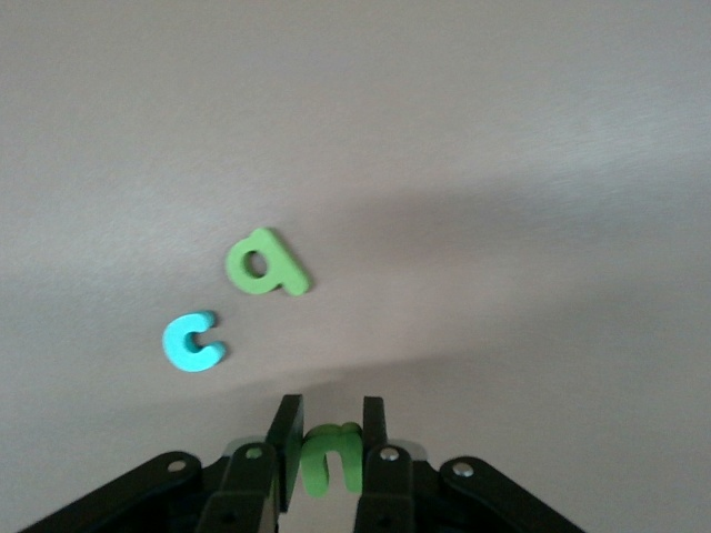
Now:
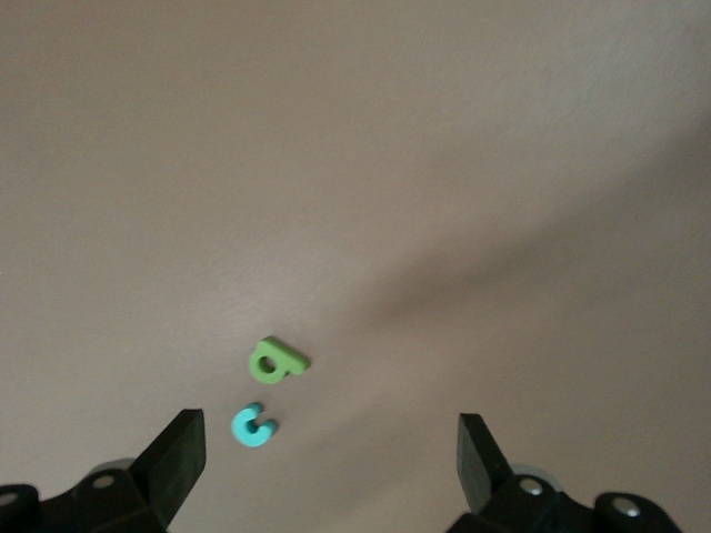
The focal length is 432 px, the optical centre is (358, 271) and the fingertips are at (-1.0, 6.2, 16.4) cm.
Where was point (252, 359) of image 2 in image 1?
[236, 249]
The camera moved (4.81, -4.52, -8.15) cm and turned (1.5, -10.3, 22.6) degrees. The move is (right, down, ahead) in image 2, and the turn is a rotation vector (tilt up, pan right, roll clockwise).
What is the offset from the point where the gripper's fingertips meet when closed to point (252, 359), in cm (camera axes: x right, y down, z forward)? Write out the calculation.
Same point in image 1: (236, 249)
Lens distortion: small
Corrected for the turn = (236, 249) rotated by (-1.5, 10.3, -22.6) degrees = (318, 293)
Shift in x = 318 - 252 = 66 px
Pixels from centre = 318 - 358 = -40 px
Depth = (focal length × move right - pixels from centre × move ahead) / shift = (432 × 4.81 - (-40) × (-8.15)) / 66 = (2077.92 - 326) / 66 = 1751.92 / 66 = 26.5 cm
Right of the camera = (x - centre x) × depth / focal length = (252 - 358) × 26.5 / 432 = -6.5 cm
Down from the camera = (y - centre y) × depth / focal length = (359 - 271) × 26.5 / 432 = 5.4 cm
Offset = (right, down, depth) - fingertips = (-6.5, 5.4, 26.5) - (-1.0, 6.2, 16.4) = (-5.5, -0.8, 10.1) cm
Between the fingers? no
